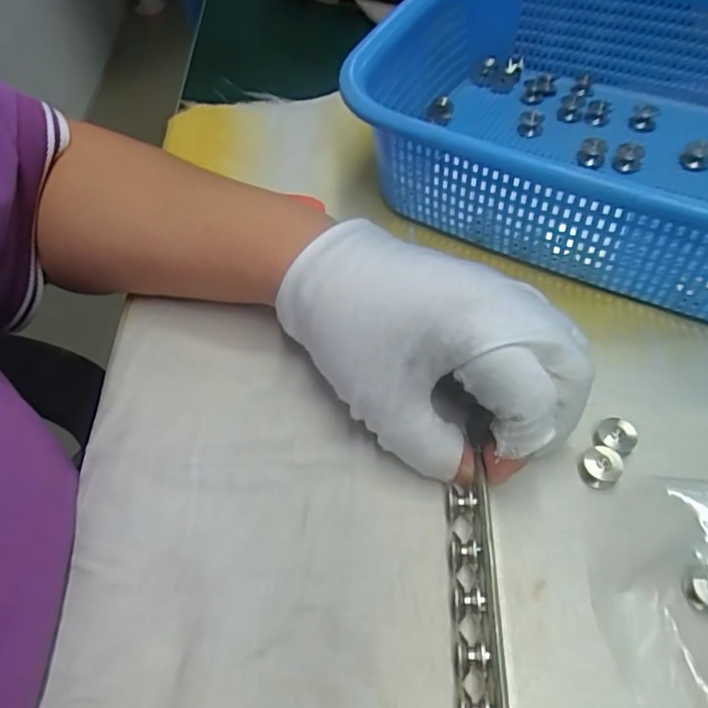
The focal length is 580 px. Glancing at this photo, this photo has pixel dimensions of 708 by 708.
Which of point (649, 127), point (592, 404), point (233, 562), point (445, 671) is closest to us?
point (445, 671)

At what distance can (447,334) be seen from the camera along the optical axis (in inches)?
7.77

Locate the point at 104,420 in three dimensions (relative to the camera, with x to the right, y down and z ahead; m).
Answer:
(-0.111, 0.030, 0.258)

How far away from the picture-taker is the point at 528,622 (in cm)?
19.9

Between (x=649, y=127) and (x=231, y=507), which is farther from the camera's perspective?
(x=649, y=127)

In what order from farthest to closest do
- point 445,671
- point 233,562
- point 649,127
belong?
point 649,127 > point 233,562 > point 445,671

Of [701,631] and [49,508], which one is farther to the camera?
[49,508]

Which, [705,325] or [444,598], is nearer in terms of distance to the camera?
[444,598]

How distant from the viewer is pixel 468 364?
7.78 inches

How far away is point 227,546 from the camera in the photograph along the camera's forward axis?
0.715ft

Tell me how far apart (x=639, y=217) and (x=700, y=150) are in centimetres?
12.5

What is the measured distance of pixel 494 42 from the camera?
0.37 metres

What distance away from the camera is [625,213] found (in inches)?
9.15

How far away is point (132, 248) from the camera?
10.55 inches

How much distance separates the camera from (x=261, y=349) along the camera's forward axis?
0.27 meters

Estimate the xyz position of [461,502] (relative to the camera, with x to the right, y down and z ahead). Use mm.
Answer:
(40, 55, 216)

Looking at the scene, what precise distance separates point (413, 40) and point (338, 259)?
0.18 meters

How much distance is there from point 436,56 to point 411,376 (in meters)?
0.25

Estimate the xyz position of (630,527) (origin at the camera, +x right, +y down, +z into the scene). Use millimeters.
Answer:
(103, 65, 216)

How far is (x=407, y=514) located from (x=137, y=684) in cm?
10.9

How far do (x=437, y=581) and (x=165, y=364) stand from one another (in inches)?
6.13

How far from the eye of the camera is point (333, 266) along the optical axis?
0.22 metres

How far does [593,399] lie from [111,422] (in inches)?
8.25
